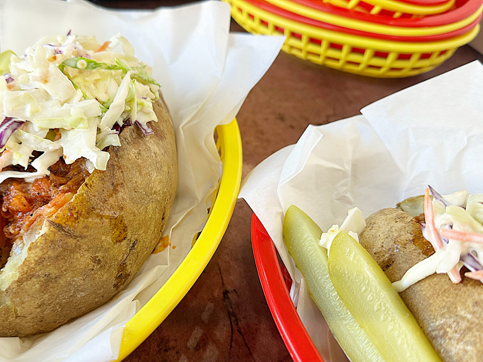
How far apart are the shredded carrot at column 435, row 234 and the baked potato at column 51, row 190 in real space, point to point (cm)?
14.1 cm.

In this picture, how far from the camera is the baked potato at column 51, row 190 (cm)?
19.1 cm.

How wide should I open the fingers to get around the shredded carrot at column 435, row 234 (cm)?
0.4 cm.

How long does the shredded carrot at column 435, row 234 measure from end to end (cm)?
3.5 cm.

